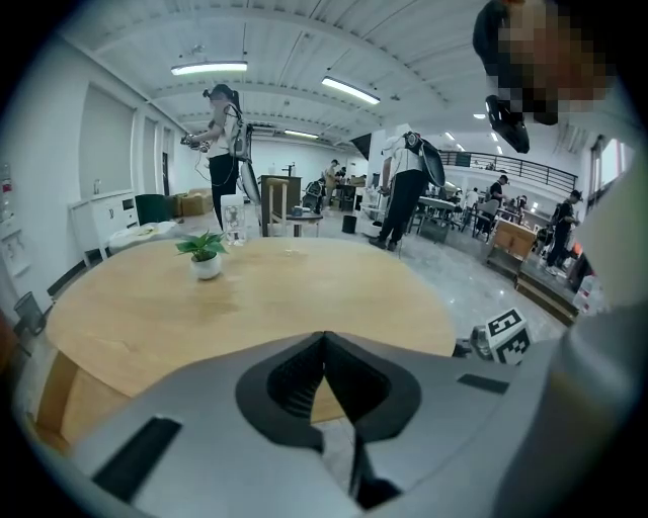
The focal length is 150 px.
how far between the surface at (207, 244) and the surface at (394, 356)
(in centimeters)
about 31.9 centimeters
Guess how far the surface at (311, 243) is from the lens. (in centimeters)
about 50.6 centimeters
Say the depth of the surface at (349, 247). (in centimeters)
about 50.1 centimeters
